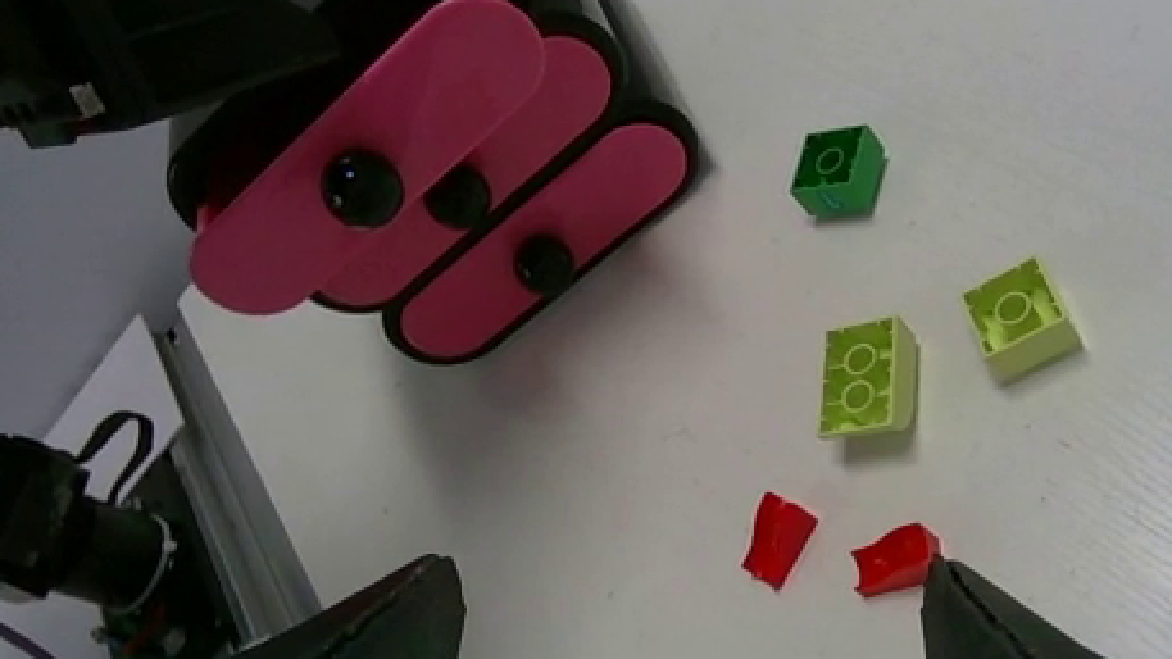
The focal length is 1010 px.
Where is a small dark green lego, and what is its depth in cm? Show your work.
Position in the image: (839, 173)
Opposite edges: (828, 215), (850, 128)
Span in pixels = √((850 - 828)² + (215 - 128)²) = 90 px
Actual span ≈ 3.9 cm
Depth = focal length · actual span / span in pixels = 1010 · 3.9 / 90 = 43.8 cm
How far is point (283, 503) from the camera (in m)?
0.621
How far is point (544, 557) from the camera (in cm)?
47.5
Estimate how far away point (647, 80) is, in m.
0.488
